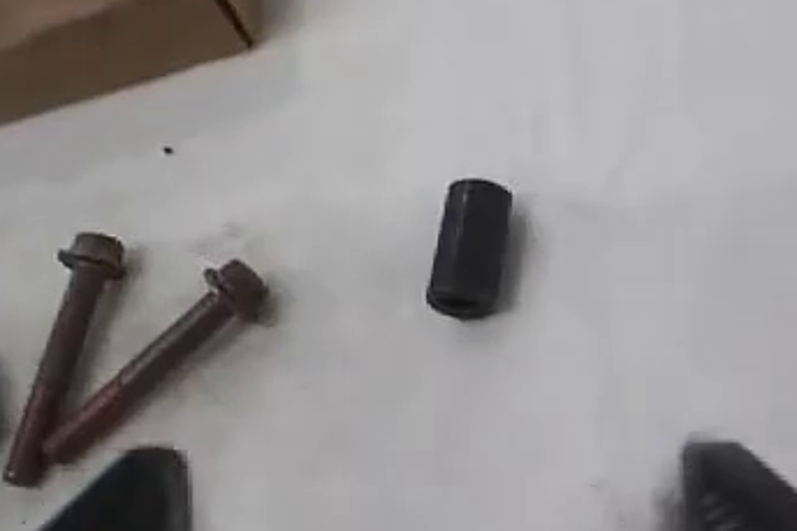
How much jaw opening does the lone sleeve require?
0.8 inches
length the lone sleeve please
1.4 inches
